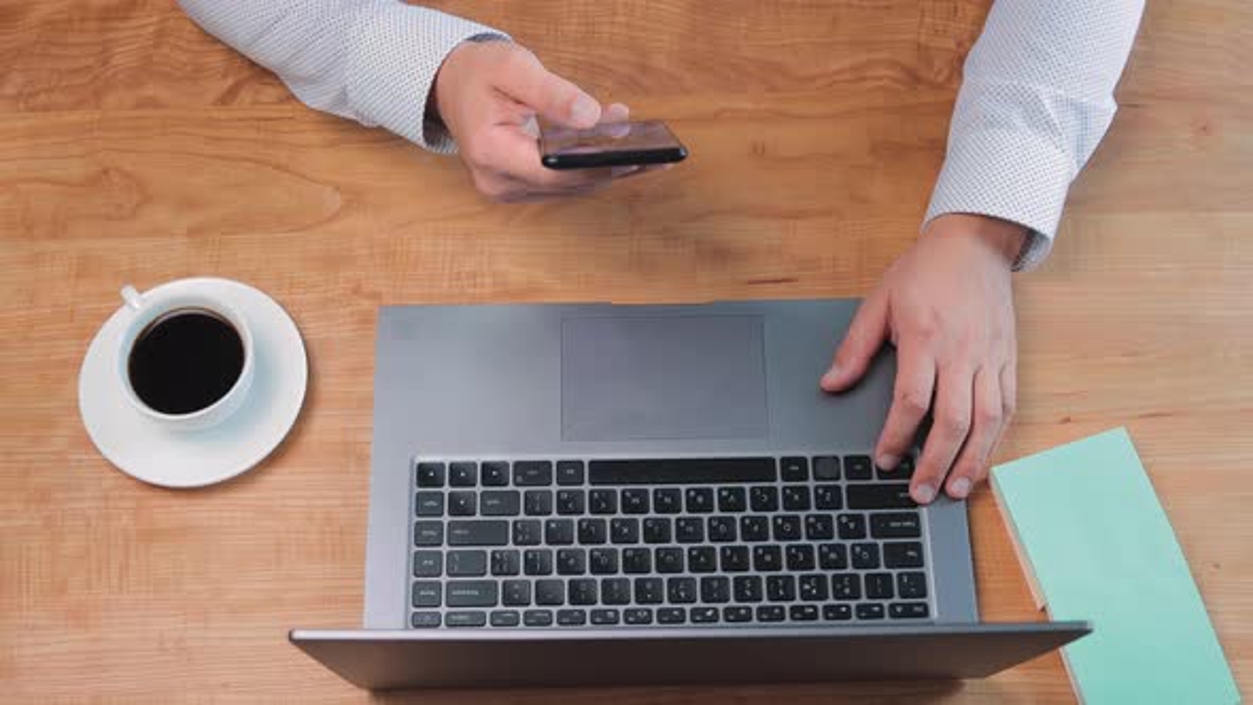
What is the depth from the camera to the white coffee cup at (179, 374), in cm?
71.7
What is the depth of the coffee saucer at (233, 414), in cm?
76.6
